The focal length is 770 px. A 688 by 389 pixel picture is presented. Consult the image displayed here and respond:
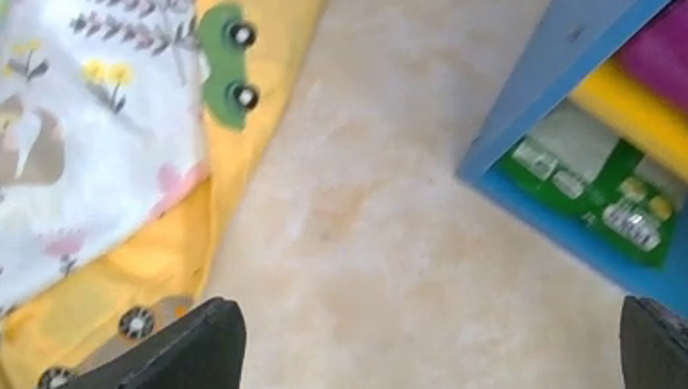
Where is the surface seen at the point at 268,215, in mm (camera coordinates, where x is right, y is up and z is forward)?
(-45, -13, 483)

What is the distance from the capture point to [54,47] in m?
0.468

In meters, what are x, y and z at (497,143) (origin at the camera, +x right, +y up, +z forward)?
(0.097, 0.032, 0.479)

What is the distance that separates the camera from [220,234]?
18.47 inches

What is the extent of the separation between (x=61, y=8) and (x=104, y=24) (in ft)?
0.083

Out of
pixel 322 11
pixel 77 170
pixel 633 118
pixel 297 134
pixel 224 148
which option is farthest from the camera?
pixel 322 11

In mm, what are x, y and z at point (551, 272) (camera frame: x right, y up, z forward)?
(145, -54, 525)

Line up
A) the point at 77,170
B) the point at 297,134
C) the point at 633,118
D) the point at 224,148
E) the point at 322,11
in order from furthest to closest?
the point at 322,11, the point at 297,134, the point at 224,148, the point at 77,170, the point at 633,118

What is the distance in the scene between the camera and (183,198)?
0.460 meters

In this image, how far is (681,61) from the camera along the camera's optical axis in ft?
1.220

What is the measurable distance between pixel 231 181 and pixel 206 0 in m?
0.127

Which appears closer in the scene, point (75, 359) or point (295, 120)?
point (75, 359)

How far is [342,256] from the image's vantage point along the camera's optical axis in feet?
1.599

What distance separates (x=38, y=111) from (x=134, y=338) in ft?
0.435

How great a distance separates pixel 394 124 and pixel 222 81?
12.0cm

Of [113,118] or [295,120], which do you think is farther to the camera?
[295,120]

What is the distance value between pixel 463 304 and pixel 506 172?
9.6 centimetres

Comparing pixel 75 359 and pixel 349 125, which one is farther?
pixel 349 125

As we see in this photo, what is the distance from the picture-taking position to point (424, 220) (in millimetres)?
513

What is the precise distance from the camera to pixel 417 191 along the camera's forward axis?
0.520 m

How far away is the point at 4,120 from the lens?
0.424 metres

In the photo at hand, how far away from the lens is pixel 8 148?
416mm

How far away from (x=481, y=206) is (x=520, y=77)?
9.2 cm
